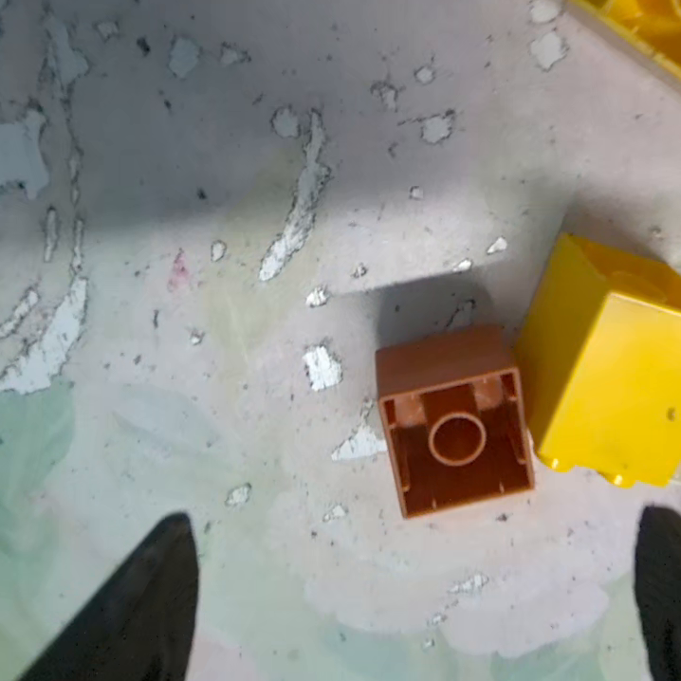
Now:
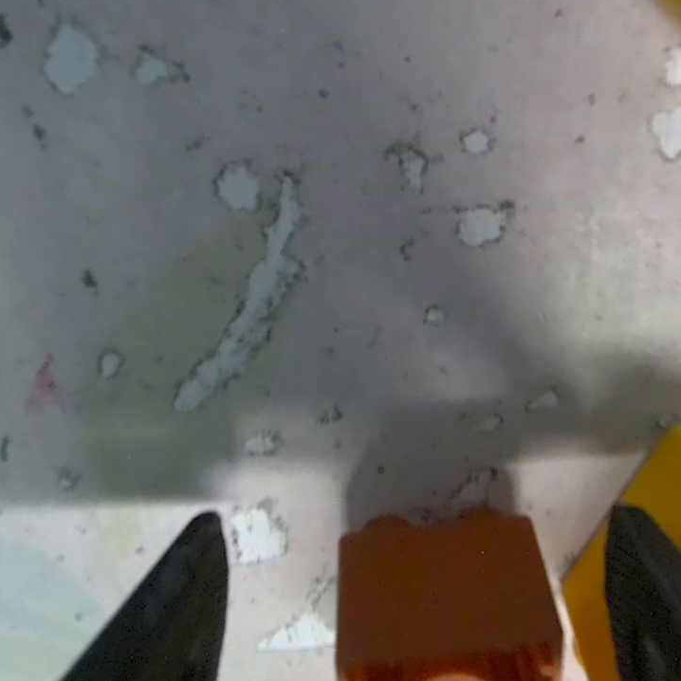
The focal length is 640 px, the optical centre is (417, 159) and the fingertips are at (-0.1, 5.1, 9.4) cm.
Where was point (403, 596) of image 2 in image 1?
[413, 368]
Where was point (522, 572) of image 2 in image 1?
[490, 346]
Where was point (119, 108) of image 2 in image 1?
[213, 83]
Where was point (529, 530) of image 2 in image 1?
[498, 329]
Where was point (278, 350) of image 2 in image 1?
[321, 228]
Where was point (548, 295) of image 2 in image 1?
[487, 170]
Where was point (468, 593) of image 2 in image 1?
[455, 362]
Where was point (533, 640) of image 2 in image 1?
[496, 374]
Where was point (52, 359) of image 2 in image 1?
[182, 252]
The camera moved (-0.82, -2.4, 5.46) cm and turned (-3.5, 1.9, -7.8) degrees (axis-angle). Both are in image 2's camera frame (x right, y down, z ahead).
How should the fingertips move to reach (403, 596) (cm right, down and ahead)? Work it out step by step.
Match in image 1: (413, 368)
Lens distortion: small
Without the rotation = (413, 368) rotated by (3.5, -1.9, 7.8) degrees = (367, 322)
Parallax in y = 322 − 596 = -274 px
Pixels from centre = 322 − 159 = 163 px
Depth = (focal length × move down − pixels from centre × move ahead) / parallax = (640 × (-2.4) − 163 × 5.46) / (-274) = (-1536 − 889.98) / (-274) = -2425.98 / (-274) = 8.9 cm
Right of the camera ≈ -0.2 cm
Down from the camera ≈ 5.6 cm
From the fingertips = (right, down, depth) − fingertips = (-0.2, 5.6, 8.9) − (-0.1, 5.1, 9.4) = (-0.1, 0.5, -0.5) cm
Between the fingers? yes
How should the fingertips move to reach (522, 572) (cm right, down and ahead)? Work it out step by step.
Match in image 1: (490, 346)
Lens distortion: small
Without the rotation = (490, 346) rotated by (3.5, -1.9, 7.8) degrees = (445, 310)
Parallax in y = 310 − 572 = -262 px
Pixels from centre = 310 − 159 = 151 px
Depth = (focal length × move down − pixels from centre × move ahead) / parallax = (640 × (-2.4) − 151 × 5.46) / (-262) = (-1536 − 824.46) / (-262) = -2360.46 / (-262) = 9.0 cm
Right of the camera ≈ 1.5 cm
Down from the camera ≈ 5.4 cm
From the fingertips = (right, down, depth) − fingertips = (1.5, 5.4, 9.0) − (-0.1, 5.1, 9.4) = (1.6, 0.3, -0.4) cm
Between the fingers? yes
